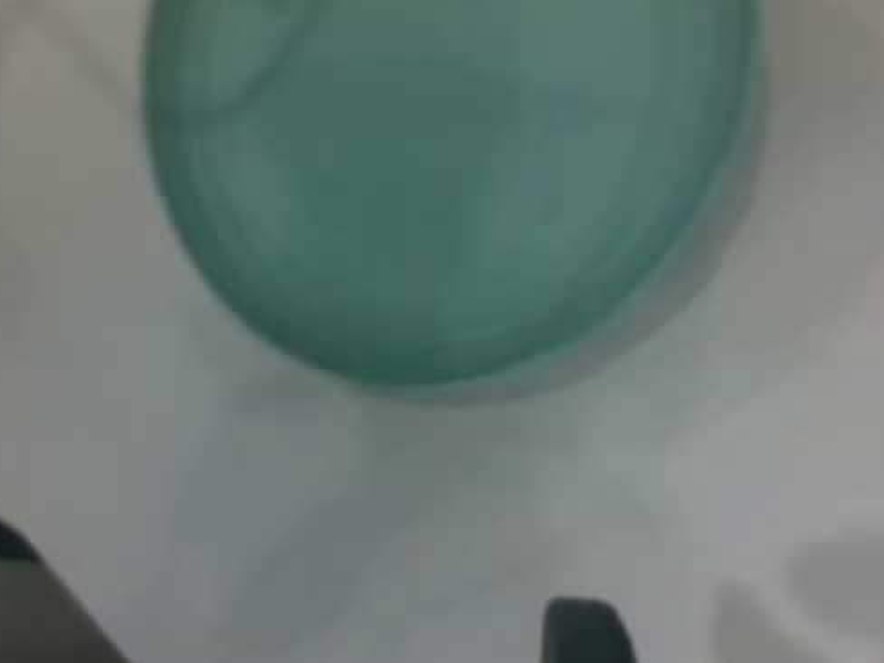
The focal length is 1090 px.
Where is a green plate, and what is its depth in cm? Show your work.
Pixel: (449, 164)
Edges: (157, 183), (749, 183)
Apparent span = 749 - 157 = 592 px
Actual span ≈ 21.5 cm
Depth = focal length * actual span / apparent span = 1090 * 21.5 / 592 = 39.6 cm
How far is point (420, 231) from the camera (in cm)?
38.9
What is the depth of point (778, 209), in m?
0.349
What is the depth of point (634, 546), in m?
0.348
